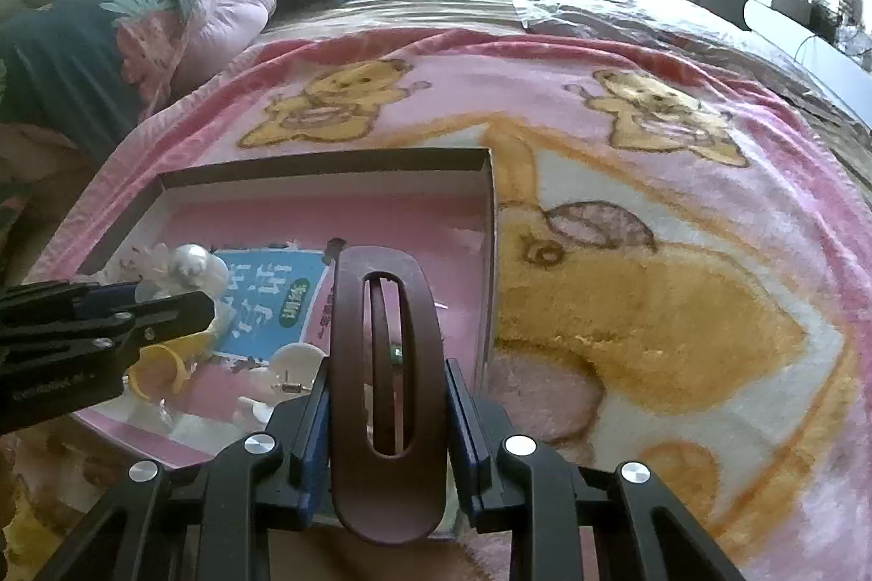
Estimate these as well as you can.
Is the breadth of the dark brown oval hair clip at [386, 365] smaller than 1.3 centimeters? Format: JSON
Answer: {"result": false}
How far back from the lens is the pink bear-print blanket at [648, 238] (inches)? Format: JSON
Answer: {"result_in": 8.6}
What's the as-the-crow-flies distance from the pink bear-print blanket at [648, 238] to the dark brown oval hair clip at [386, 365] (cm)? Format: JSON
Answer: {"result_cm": 21.2}
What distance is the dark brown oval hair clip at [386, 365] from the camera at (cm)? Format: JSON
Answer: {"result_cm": 10.9}
